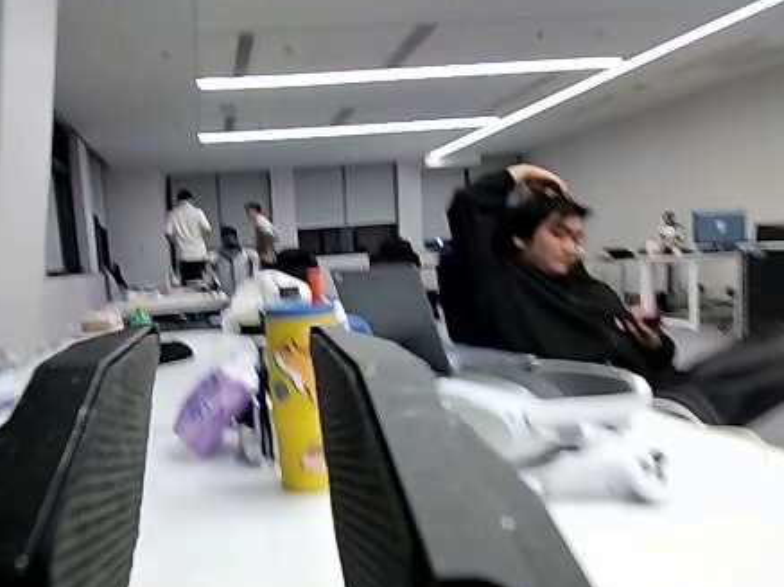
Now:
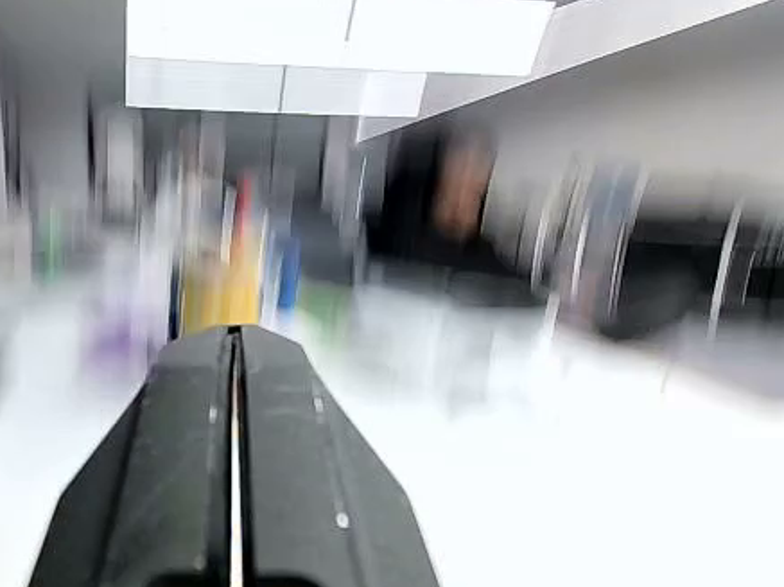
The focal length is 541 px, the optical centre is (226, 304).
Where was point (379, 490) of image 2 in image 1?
on the gripper
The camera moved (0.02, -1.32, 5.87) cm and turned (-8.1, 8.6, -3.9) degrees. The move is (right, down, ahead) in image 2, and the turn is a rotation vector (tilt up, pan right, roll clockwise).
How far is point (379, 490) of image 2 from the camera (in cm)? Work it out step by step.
In image 1: it moves with the camera, so can't triangulate
Depth by eye ≈ 6.0 cm
